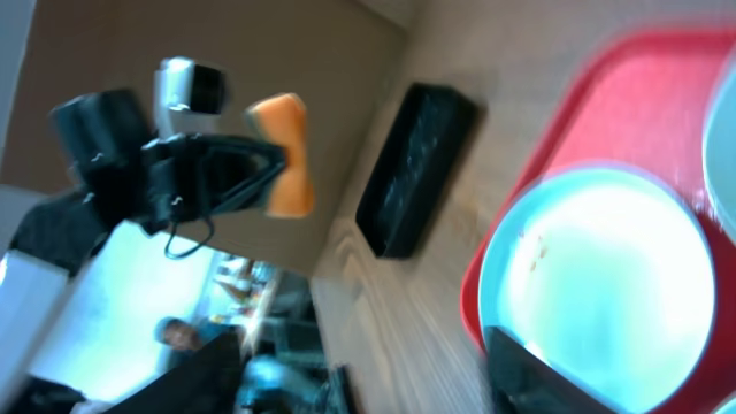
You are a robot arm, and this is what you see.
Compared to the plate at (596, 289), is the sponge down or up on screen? up
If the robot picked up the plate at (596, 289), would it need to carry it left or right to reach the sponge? left
